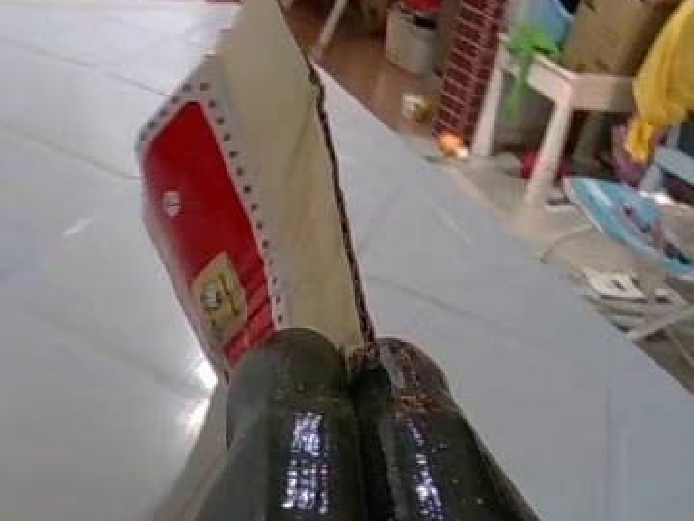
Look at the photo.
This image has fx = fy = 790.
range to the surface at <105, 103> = 48 cm
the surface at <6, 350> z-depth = 25 cm
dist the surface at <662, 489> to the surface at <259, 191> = 16 cm
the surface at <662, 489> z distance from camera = 24 cm
